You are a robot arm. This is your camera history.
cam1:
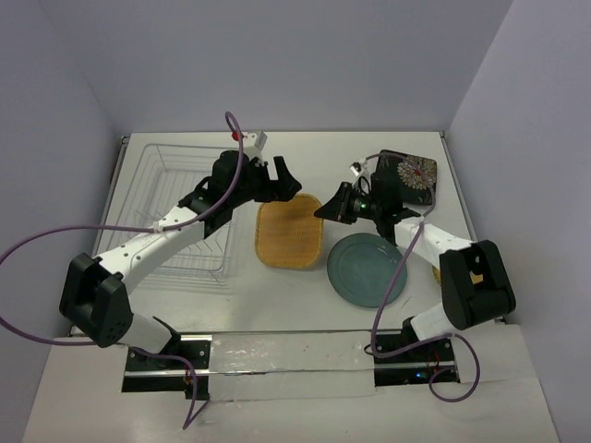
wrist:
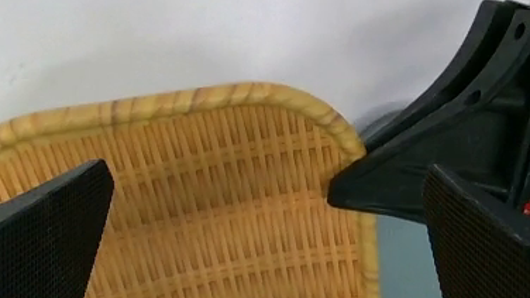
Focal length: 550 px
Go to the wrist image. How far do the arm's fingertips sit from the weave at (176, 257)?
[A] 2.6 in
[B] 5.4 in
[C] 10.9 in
[B] 5.4 in

